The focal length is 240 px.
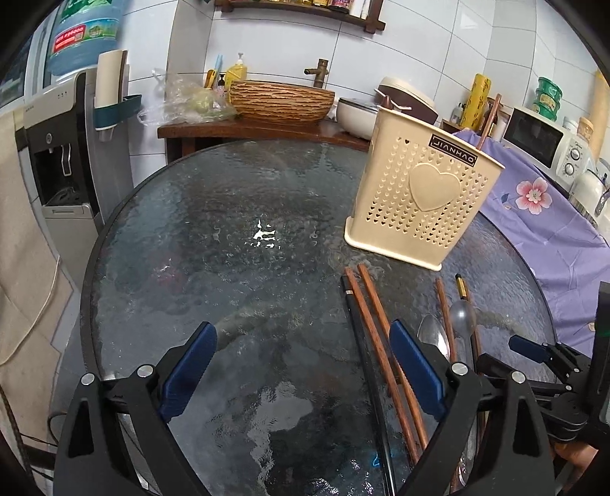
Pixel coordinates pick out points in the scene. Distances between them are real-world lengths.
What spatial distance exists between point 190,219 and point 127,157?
72.4cm

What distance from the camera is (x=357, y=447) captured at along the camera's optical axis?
0.114 metres

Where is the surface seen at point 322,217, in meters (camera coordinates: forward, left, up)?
(0.303, -0.023, 0.051)

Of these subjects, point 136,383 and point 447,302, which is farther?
point 447,302

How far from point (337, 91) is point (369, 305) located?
3.630 feet

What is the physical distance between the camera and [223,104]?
61.8cm

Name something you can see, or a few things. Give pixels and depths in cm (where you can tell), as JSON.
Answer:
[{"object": "metal spoon", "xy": [431, 332], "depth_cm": 16.8}, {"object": "black chopstick", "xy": [362, 336], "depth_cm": 18.1}, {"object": "round glass table", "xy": [229, 237]}, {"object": "cream perforated utensil holder", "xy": [419, 198], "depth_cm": 21.0}, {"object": "clear spoon", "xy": [461, 313]}, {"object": "microwave", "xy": [541, 137]}]

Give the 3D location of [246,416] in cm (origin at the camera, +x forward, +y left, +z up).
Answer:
(12.1, 3.8, -10.3)

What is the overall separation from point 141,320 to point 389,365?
0.200 m

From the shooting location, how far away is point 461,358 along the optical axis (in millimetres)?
169

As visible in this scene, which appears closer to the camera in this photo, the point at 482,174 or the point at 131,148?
the point at 482,174

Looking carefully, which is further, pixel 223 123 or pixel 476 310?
pixel 223 123

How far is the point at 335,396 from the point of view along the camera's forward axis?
14.2 cm

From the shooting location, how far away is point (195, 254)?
0.707 feet

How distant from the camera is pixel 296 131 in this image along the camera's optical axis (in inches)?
25.51

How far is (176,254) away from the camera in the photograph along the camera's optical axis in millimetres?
210

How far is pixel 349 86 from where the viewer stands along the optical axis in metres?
0.898

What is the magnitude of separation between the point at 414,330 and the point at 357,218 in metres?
0.132
